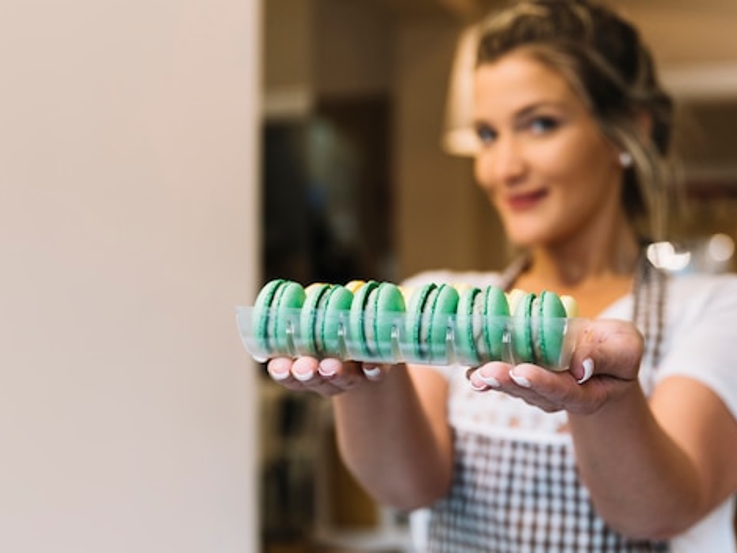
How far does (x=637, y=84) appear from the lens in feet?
4.10

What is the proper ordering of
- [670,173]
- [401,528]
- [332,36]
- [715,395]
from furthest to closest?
[332,36] > [401,528] > [670,173] > [715,395]

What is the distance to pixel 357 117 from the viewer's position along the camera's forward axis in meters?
4.77

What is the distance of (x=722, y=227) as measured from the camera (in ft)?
22.4

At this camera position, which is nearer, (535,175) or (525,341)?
(525,341)

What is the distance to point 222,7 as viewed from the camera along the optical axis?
42.2 inches

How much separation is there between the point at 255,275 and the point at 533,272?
0.35 m

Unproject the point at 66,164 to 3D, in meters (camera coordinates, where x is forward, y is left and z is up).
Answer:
(0.84, 0.25, 0.09)

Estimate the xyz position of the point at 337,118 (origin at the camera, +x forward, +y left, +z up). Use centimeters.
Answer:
(455, 14, 70)

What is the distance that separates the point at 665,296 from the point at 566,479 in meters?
0.23

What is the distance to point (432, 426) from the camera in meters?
1.11

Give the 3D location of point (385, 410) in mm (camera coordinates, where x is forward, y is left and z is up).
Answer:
(990, -17, -129)

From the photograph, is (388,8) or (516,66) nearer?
(516,66)

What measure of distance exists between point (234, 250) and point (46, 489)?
362mm

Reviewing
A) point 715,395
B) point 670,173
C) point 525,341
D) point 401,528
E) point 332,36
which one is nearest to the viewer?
point 525,341

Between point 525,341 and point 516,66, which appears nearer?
point 525,341

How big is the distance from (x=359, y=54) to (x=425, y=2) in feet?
1.42

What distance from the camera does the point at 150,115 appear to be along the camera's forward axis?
951mm

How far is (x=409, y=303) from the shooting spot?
616mm

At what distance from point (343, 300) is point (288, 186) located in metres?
3.36

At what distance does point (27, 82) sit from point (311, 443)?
10.5 ft

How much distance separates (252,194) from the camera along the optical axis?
114 centimetres

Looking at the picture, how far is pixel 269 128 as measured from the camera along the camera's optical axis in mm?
3834
